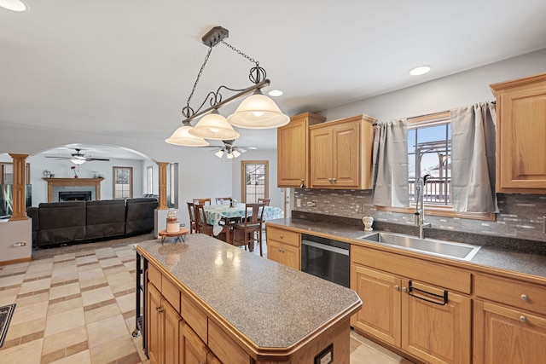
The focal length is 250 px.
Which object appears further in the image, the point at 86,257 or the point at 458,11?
the point at 86,257

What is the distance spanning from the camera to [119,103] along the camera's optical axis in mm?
3148

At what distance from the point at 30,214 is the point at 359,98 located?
6.24 metres

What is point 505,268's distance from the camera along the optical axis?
1498 mm

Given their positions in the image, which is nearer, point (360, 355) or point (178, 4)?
point (178, 4)

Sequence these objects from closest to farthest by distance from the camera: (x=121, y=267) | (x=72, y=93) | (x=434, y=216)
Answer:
(x=434, y=216) < (x=72, y=93) < (x=121, y=267)

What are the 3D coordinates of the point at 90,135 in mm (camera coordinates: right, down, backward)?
(-3604, -912, -4965)

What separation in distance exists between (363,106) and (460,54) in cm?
106

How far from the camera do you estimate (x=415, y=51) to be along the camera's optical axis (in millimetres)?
1859

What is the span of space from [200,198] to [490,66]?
6236 millimetres

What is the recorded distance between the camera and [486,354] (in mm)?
1560

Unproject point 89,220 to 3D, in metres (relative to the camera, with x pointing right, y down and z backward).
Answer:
(-4.03, 0.84, -5.50)

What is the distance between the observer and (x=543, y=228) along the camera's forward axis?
1.79 m

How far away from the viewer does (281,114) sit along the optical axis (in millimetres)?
1509

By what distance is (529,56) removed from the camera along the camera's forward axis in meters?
1.88

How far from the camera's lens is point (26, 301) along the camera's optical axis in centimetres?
287

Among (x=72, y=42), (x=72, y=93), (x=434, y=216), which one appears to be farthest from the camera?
(x=72, y=93)

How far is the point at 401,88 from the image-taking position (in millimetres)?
2549

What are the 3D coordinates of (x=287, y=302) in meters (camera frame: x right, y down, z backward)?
(0.06, 0.53, -1.11)

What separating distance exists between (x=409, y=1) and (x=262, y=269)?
171cm

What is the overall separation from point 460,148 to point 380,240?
3.62 feet

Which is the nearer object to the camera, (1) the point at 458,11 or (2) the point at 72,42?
(1) the point at 458,11

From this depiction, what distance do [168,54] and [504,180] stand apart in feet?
8.49
